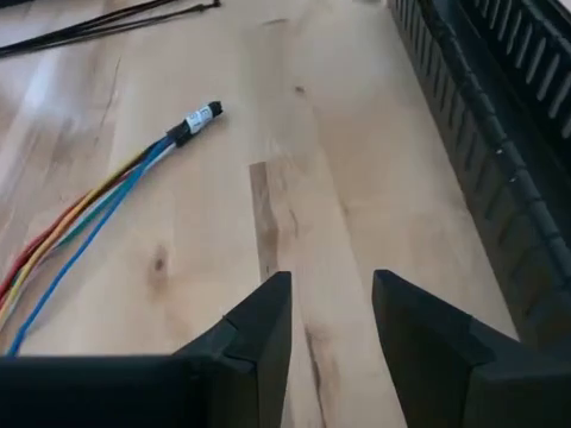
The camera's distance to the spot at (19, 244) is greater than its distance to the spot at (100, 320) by 39 mm.
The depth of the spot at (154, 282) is 188 mm.
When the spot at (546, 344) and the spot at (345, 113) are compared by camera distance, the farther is the spot at (345, 113).
